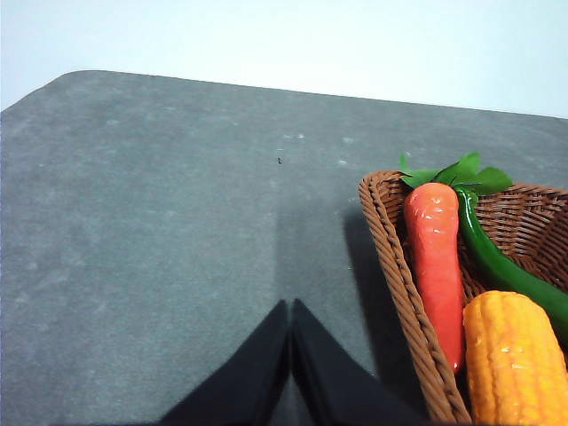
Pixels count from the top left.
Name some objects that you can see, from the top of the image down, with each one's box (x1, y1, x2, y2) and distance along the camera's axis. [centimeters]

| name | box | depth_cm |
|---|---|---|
| green leaf | [434, 152, 479, 185] | 32.4 |
| green leaf | [468, 167, 513, 195] | 32.6 |
| brown wicker basket | [359, 170, 568, 422] | 35.2 |
| green leaf | [401, 170, 438, 188] | 33.0 |
| green chili pepper | [454, 186, 568, 347] | 29.4 |
| yellow corn cob | [463, 291, 568, 426] | 19.4 |

